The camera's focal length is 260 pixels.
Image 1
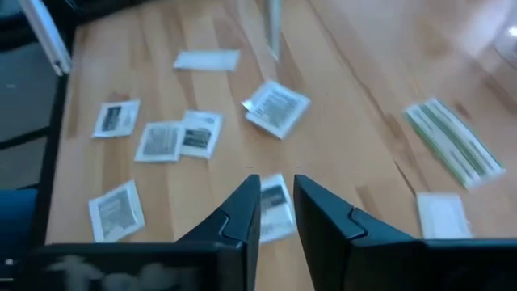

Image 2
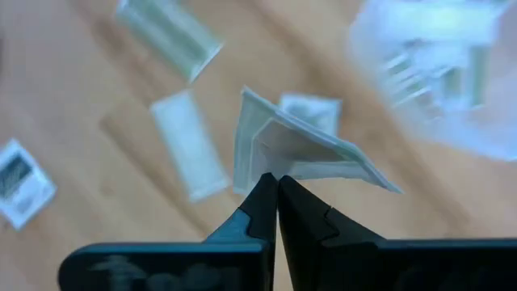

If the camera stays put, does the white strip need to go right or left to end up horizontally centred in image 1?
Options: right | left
left
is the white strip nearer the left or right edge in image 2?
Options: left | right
left
